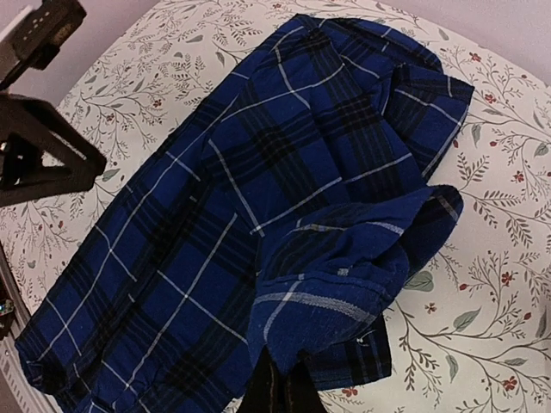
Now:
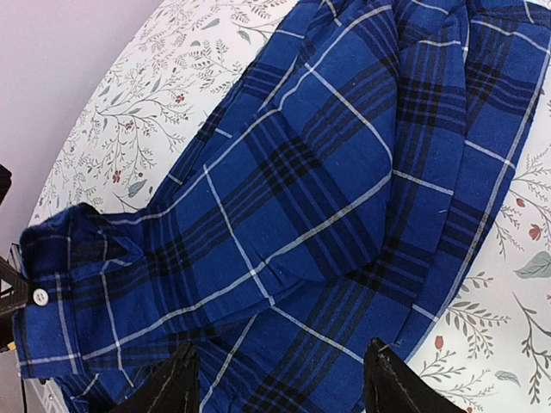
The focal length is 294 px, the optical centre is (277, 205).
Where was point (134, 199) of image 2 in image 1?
[107, 183]
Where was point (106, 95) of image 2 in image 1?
[92, 83]
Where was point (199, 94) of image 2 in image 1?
[174, 103]
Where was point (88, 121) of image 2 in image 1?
[72, 105]
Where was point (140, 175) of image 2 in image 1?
[115, 163]
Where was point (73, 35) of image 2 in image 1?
hidden
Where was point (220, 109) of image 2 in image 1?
[189, 122]
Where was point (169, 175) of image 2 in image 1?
[140, 169]
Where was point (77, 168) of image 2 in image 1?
hidden
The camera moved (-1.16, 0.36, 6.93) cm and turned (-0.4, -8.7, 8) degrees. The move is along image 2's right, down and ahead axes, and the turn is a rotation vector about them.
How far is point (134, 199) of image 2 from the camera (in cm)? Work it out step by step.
In image 1: (107, 183)
Lens distortion: too large to triangulate
Depth ≈ 30.6 cm
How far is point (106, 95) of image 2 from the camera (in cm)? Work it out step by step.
In image 1: (92, 83)
Lens distortion: too large to triangulate
Depth ≈ 41.9 cm
